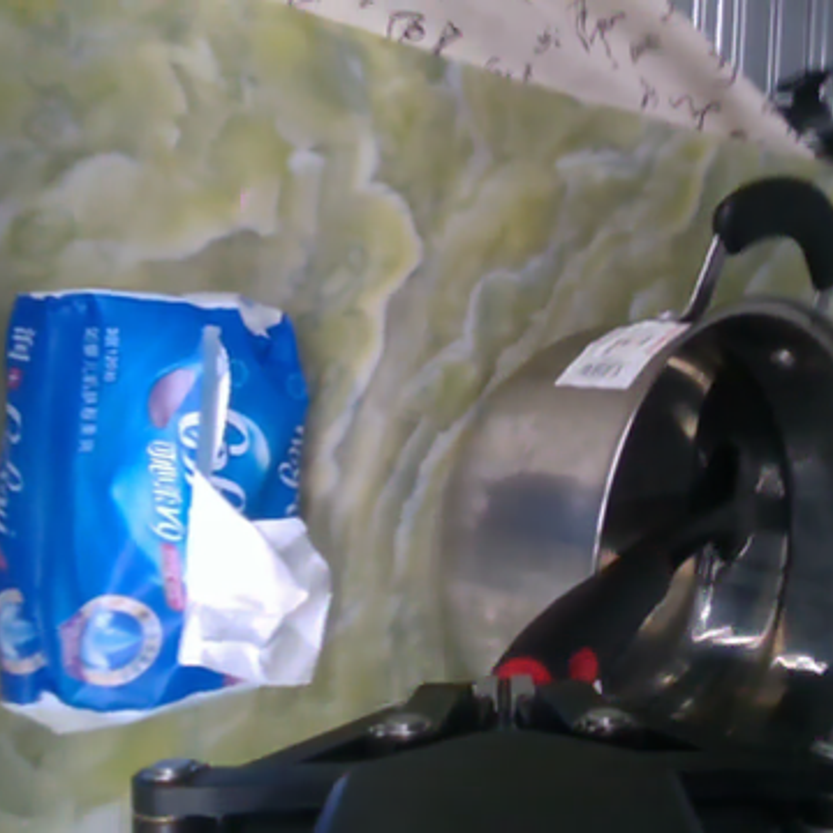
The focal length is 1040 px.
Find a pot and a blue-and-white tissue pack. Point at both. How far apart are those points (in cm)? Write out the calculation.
Pot: pixel (746, 658), depth ≈ 56.2 cm
Blue-and-white tissue pack: pixel (156, 563), depth ≈ 35.8 cm
Offset in the image plane ≈ 25.8 cm
Depth offset = 56.2 − 35.8 = 20.4 cm
Straight-line distance = √(offset in the image plane² + depth offset²) = √(25.8² + 20.4²) = 32.9 cm
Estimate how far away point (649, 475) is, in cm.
56.1
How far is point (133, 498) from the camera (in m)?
0.355
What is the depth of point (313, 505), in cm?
44.8
